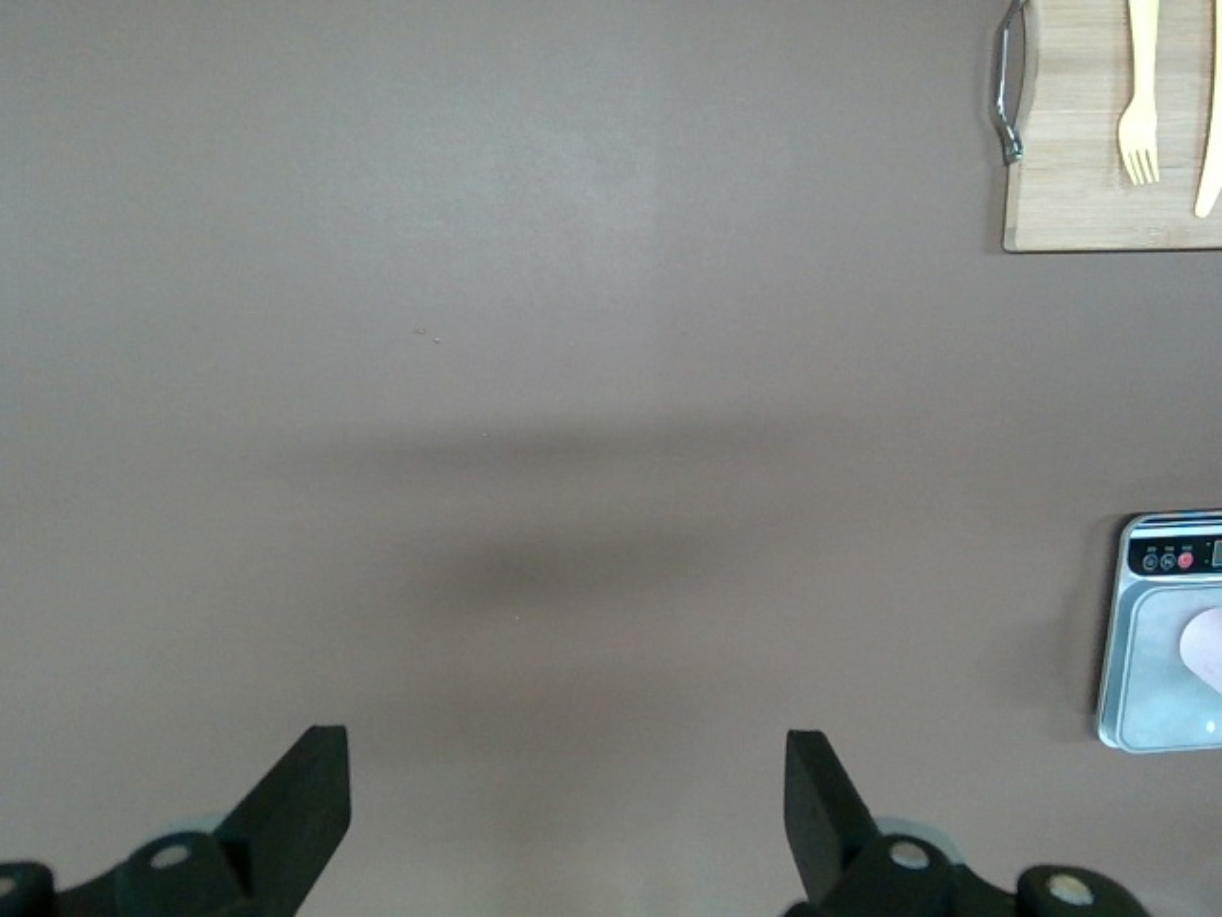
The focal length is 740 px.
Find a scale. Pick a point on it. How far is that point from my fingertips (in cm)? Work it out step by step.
Where the fingertips would meet: pixel (570, 746), depth ≈ 16.4 cm
Scale: pixel (1159, 692), depth ≈ 58.5 cm
Forward = object depth − fingertip depth = 58.5 − 16.4 = 42.1 cm
Right of the fingertips ≈ 44.4 cm
Down from the fingertips ≈ 11.8 cm
Total distance = √(forward² + right² + down²) = √(42.1² + 44.4² + 11.8²) = 62.3 cm
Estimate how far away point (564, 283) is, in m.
0.52
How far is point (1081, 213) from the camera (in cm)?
52.4
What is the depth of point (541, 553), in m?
0.56
